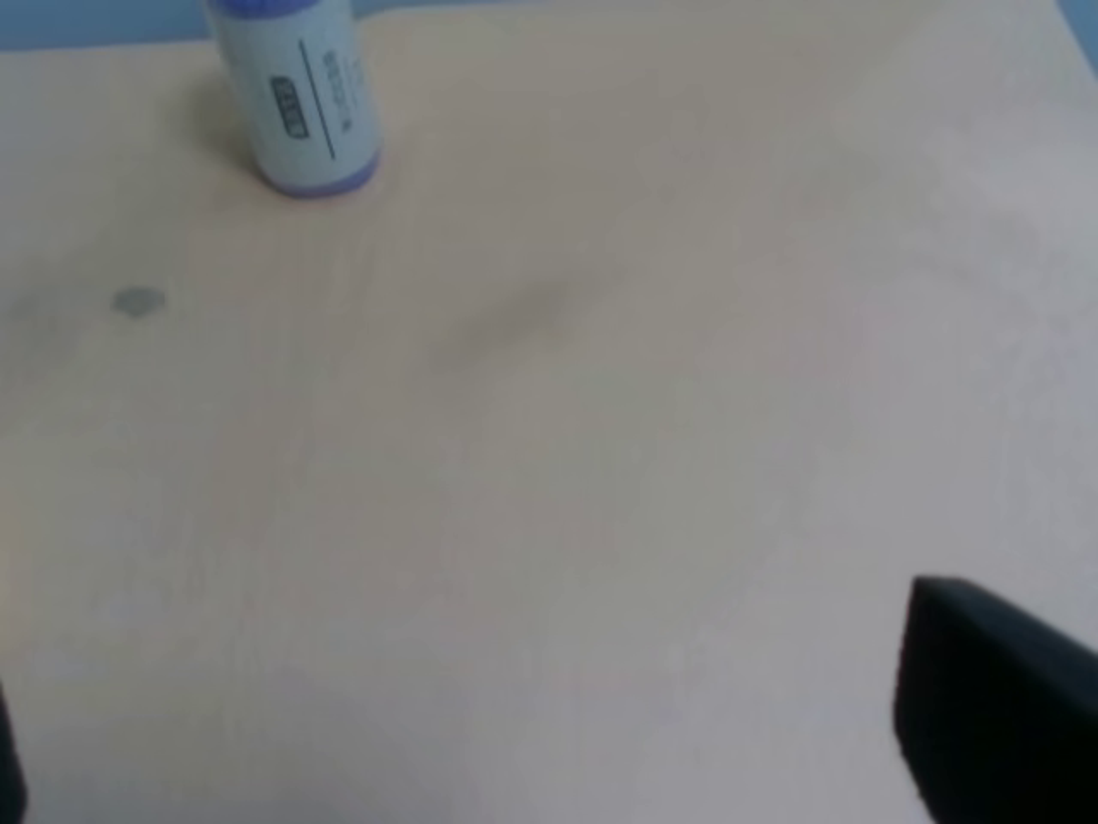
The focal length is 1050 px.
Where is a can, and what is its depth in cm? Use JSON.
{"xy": [292, 55], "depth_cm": 47.7}
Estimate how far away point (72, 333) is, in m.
0.494
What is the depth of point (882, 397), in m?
0.450
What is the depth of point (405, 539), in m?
0.421
